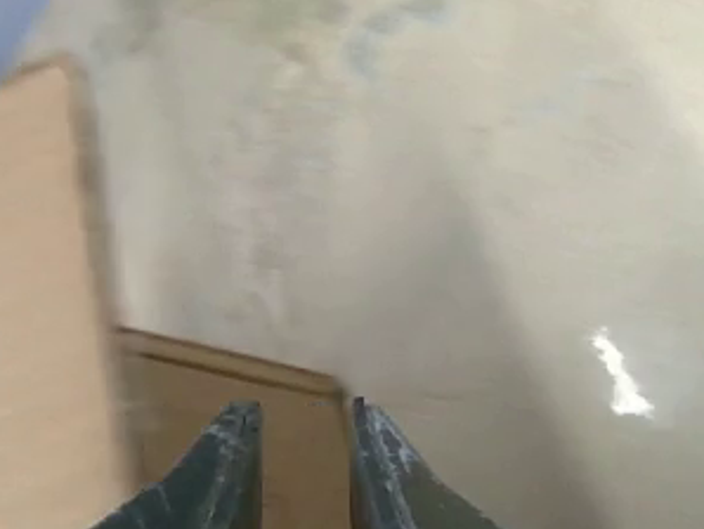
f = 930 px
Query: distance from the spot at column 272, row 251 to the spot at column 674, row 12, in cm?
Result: 17.8 centimeters
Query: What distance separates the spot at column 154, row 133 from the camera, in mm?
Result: 485 millimeters
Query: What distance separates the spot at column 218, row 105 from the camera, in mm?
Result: 440 millimeters
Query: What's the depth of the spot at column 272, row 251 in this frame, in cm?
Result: 37.6 centimeters
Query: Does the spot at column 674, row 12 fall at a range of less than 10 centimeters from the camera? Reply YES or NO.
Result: NO
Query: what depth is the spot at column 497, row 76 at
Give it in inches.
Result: 12.0 inches
